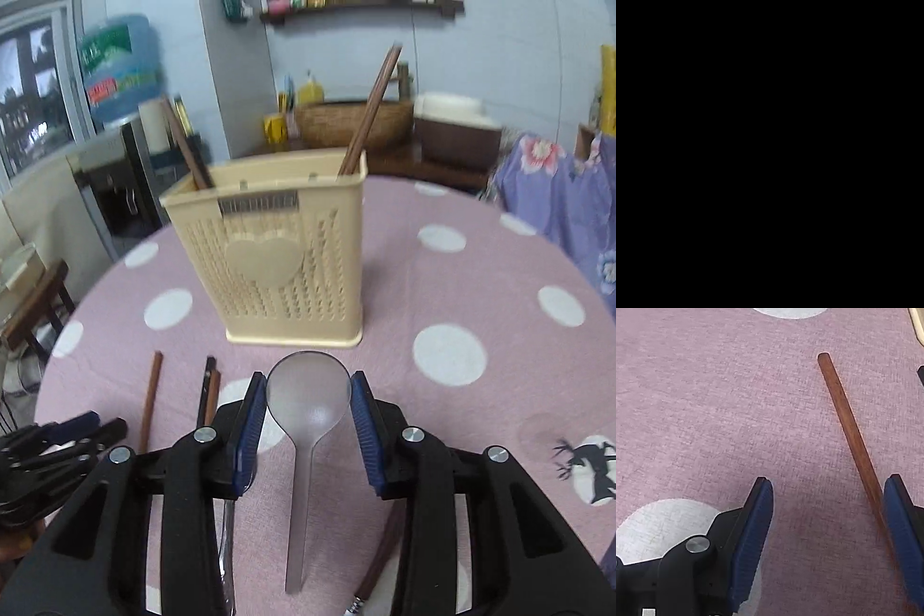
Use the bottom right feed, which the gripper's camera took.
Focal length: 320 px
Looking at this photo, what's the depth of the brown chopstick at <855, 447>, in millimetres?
around 157 millimetres
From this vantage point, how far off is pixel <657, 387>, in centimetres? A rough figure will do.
around 17 centimetres
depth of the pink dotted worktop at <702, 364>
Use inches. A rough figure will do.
around 7 inches
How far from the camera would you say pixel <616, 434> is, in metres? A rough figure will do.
around 0.16 metres
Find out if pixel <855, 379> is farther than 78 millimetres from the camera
yes
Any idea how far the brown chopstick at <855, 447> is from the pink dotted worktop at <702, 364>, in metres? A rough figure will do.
around 0.10 metres
